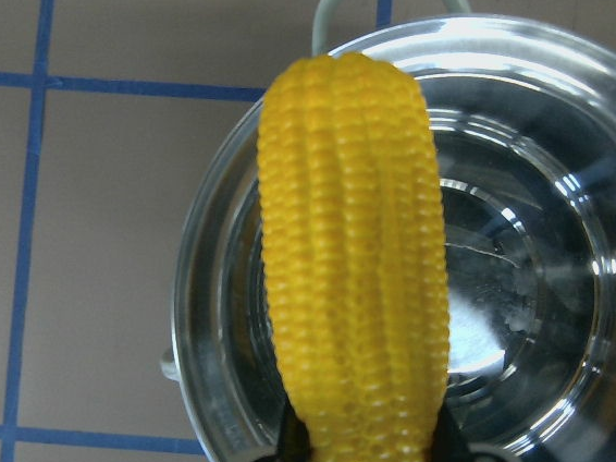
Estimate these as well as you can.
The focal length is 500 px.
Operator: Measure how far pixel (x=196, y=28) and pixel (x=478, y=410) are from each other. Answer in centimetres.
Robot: 31.4
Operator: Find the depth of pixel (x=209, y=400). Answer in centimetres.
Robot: 21.6
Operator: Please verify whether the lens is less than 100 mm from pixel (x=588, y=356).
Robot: nope
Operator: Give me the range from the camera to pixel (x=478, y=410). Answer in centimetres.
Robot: 29.9
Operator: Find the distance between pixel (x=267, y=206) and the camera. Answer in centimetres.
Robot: 13.3
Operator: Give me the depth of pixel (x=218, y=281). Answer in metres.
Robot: 0.221
